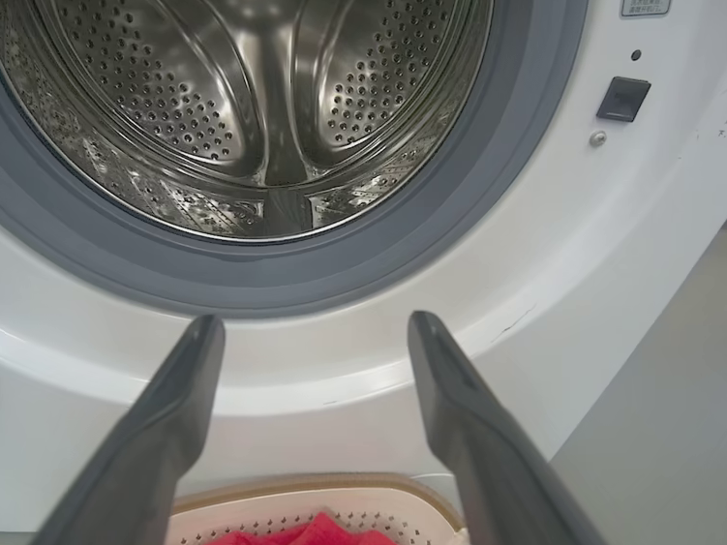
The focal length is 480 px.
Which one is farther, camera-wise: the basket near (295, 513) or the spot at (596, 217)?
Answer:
That's the basket near (295, 513).
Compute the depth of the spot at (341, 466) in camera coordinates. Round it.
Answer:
Looks like 41 centimetres.
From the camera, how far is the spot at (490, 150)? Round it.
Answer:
The camera is 26 centimetres from the spot at (490, 150).
